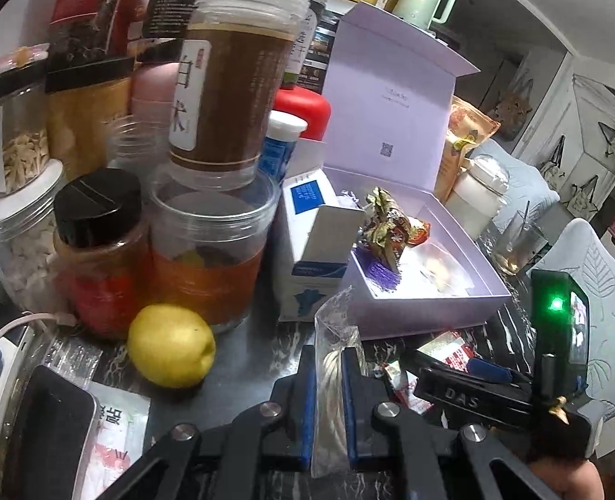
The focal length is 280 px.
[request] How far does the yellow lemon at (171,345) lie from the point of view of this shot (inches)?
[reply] 5.5 in
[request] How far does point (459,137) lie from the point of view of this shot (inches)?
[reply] 16.1 in
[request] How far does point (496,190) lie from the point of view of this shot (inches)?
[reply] 15.4 in
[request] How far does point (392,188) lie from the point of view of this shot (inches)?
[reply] 16.0 in
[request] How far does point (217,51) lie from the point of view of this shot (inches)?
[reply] 4.0 in
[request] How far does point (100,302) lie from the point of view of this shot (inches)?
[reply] 5.7 in
